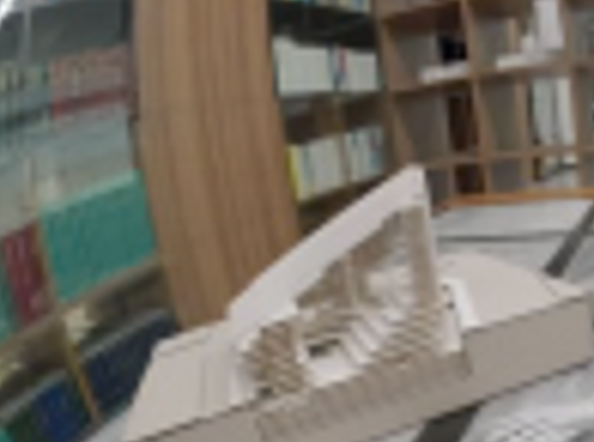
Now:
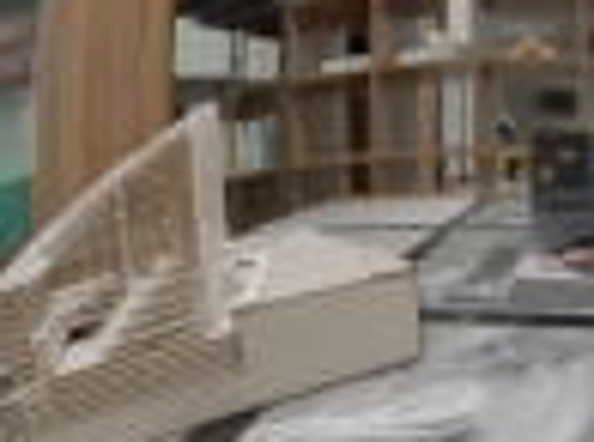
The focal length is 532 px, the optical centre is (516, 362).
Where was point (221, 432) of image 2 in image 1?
[453, 422]
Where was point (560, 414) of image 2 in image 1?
out of view
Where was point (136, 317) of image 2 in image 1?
[386, 341]
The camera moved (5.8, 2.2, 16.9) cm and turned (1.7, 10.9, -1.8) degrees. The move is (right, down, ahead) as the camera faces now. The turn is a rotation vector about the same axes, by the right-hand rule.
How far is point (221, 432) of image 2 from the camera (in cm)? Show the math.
Match in image 1: (453, 422)
Lens distortion: too large to triangulate
Estimated depth ≈ 36.7 cm
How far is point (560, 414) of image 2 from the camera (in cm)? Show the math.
Match in image 1: out of view, so can't triangulate
Estimated depth ≈ 40.3 cm
